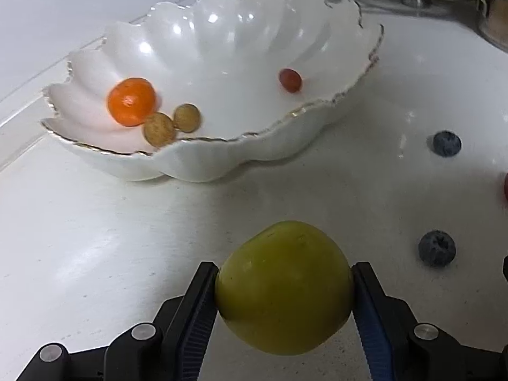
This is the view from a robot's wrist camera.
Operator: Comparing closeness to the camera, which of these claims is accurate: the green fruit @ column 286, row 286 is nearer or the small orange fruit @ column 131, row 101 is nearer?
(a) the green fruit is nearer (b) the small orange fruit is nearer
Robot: a
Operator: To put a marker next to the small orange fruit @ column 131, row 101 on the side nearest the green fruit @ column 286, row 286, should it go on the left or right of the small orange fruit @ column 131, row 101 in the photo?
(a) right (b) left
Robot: a
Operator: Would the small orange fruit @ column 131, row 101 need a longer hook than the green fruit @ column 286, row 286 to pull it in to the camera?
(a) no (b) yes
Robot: b
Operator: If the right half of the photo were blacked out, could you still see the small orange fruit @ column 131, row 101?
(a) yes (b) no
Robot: a
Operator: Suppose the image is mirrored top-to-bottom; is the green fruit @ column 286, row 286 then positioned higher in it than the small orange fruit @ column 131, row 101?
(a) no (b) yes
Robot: b
